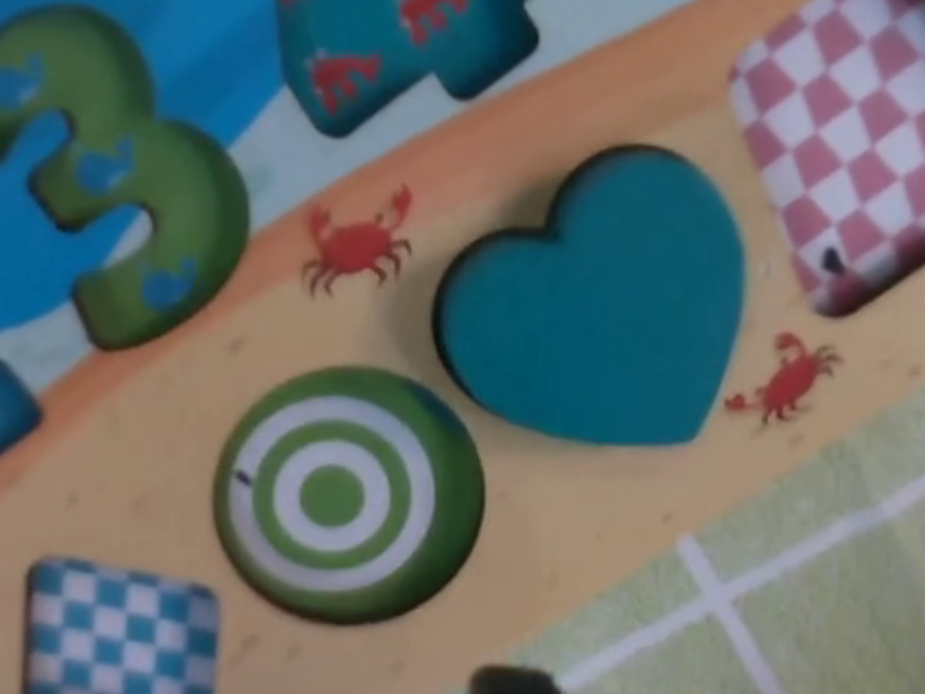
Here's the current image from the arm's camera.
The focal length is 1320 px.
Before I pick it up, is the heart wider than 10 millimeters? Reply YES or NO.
YES
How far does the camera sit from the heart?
about 166 millimeters
